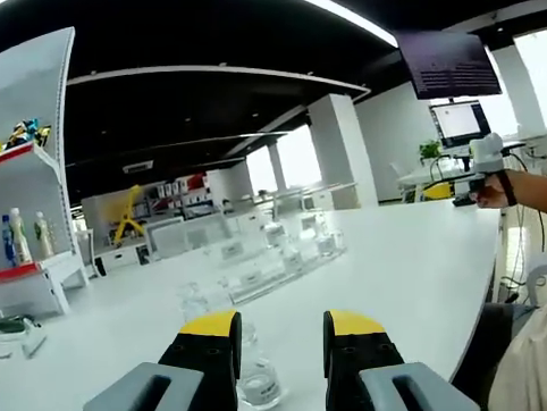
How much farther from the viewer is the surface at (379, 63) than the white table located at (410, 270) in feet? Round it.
11 ft.
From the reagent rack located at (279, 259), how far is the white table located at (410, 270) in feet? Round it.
1 ft.
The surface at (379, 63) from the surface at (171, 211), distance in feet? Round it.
18 ft.
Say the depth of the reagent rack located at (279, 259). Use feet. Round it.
2 ft.
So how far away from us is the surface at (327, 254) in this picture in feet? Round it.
2 ft.
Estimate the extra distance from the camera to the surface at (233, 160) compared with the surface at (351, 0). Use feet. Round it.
14 ft.
